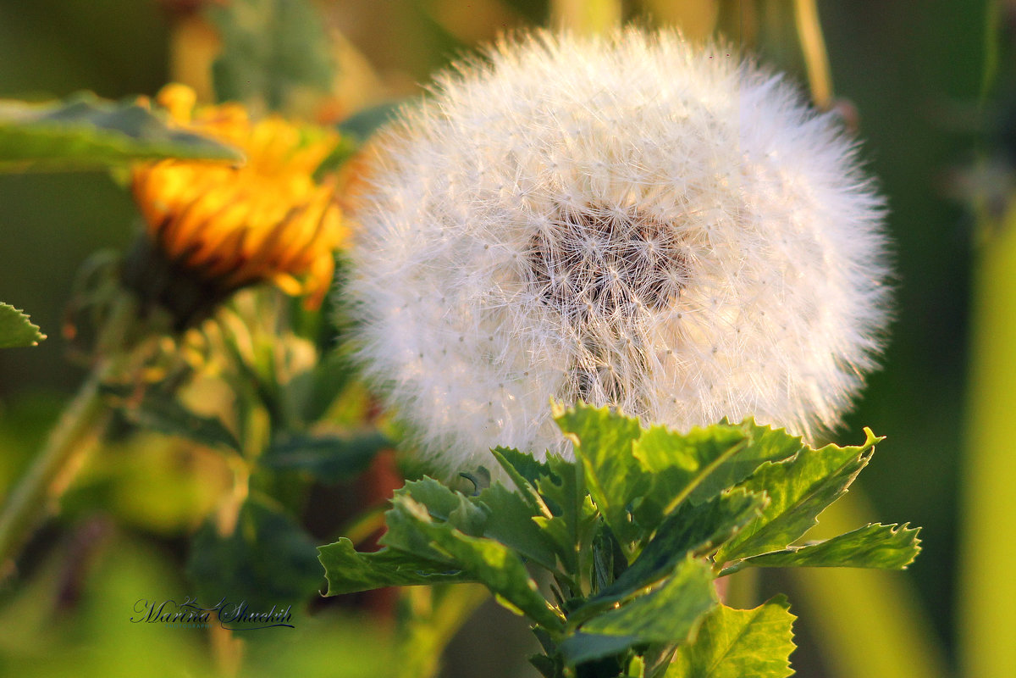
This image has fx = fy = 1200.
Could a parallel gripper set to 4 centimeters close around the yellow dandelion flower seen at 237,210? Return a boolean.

True

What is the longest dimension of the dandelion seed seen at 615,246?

Roughly 4.8 centimeters.

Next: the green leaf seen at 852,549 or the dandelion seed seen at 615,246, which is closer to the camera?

The green leaf, it seems.

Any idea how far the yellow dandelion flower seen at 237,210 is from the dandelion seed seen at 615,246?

Estimated: 4.0 centimeters.

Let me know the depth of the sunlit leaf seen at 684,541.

About 8.1 centimeters from the camera.

